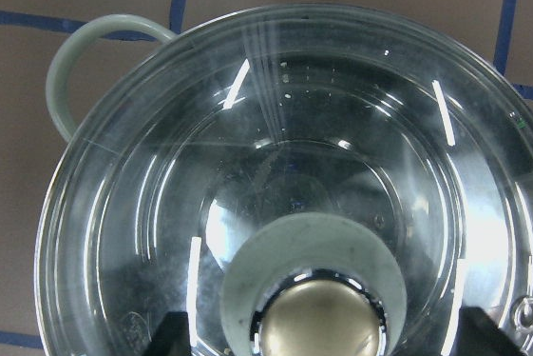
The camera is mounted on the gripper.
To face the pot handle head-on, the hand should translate 12 cm to the left and 8 cm up.
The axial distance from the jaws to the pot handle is 5 cm.
